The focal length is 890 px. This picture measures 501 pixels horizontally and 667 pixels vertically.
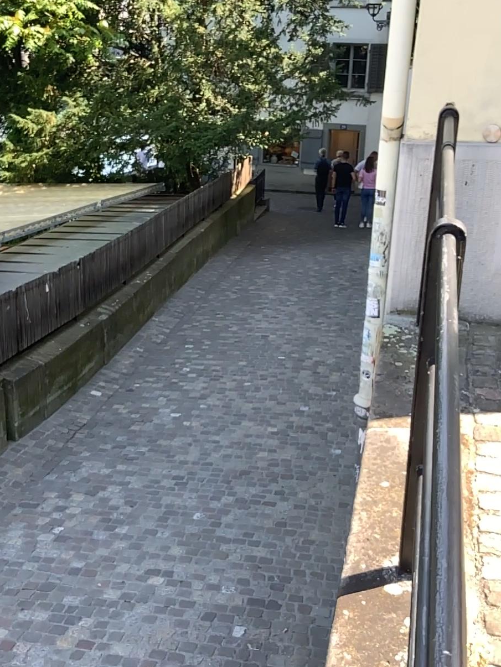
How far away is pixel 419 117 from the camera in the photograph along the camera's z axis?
384 cm

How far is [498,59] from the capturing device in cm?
367

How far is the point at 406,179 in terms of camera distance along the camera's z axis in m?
4.03

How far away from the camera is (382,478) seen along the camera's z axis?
2.53m

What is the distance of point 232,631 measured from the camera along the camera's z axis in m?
4.85

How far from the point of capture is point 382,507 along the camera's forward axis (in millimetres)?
2462

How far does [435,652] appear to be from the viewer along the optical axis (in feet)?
2.74

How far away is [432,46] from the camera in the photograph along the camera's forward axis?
3729 mm
